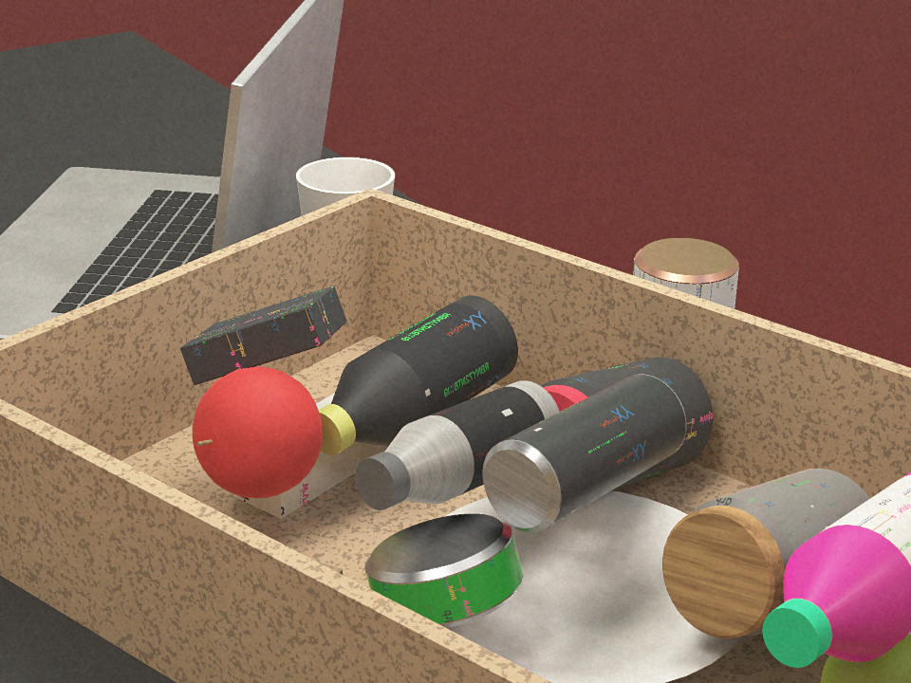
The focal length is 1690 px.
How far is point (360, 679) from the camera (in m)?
0.827
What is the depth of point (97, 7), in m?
4.661
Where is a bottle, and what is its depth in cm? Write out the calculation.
Position in the image: (450, 447)
Edge pixels: (441, 411), (474, 488)
Apparent size = √((474 - 441)² + (488 - 411)²) = 84 px
Physical size ≈ 4.8 cm
Depth = focal length × physical size / apparent size = 1690 × 4.8 / 84 = 96.6 cm
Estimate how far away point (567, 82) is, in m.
4.136
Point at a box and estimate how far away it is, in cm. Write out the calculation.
Position in the image: (264, 335)
Edge pixels: (185, 361), (343, 310)
Apparent size = √((343 - 185)² + (361 - 310)²) = 166 px
Physical size ≈ 10.8 cm
Depth = focal length × physical size / apparent size = 1690 × 10.8 / 166 = 110.0 cm
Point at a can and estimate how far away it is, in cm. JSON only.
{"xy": [448, 567], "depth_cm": 90.3}
